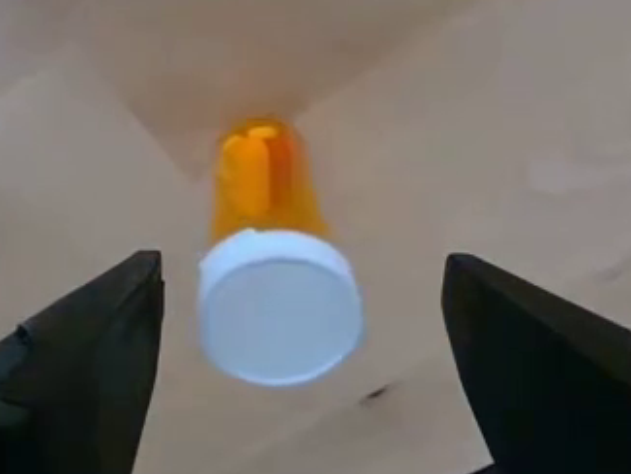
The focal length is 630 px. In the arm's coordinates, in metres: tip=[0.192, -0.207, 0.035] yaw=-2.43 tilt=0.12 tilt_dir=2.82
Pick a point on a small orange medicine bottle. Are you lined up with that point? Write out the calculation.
Small orange medicine bottle: at (268, 239)
Going straight down, the gripper lands at: (316, 283)
Error right in the image ≈ -0.009 m
Error up in the image ≈ 0.010 m
Image right, in the arm's axes = (cos(yaw), sin(yaw)) = (cos(-2.43), sin(-2.43)) = (-0.757, -0.653)
Image up, in the arm's axes = (-sin(yaw), cos(yaw)) = (0.653, -0.757)
Move = error right * image right + error up * image up = -0.009 * (-0.757, -0.653) + 0.010 * (0.653, -0.757) = (0.013, -0.002) m
New position = tip + move = (0.192, -0.207) + (0.013, -0.002) = (0.205, -0.209) m
Length of the move = sqrt(0.013^2 + (-0.002)^2) = 0.013 m
Lined up (within 0.02 m)? 0.013 < 0.02, so yes
